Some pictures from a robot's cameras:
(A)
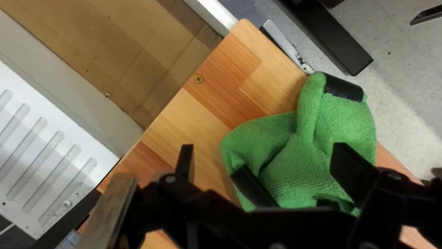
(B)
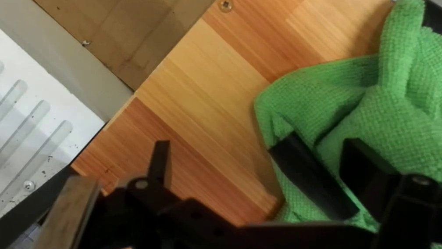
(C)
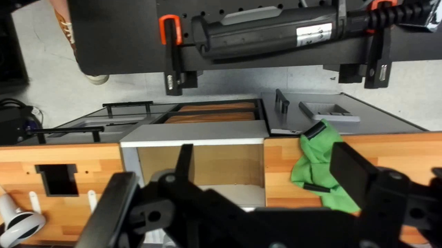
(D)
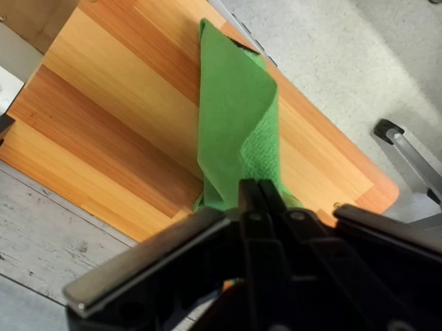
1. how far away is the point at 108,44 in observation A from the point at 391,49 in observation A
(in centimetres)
80.2
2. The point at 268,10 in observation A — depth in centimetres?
75.1
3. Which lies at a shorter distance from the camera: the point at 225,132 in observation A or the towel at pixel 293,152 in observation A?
towel at pixel 293,152 in observation A
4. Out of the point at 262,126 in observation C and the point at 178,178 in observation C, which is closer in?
point at 178,178 in observation C
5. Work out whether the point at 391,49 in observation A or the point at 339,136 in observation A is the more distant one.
point at 391,49 in observation A
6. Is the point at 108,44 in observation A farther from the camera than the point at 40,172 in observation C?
No.
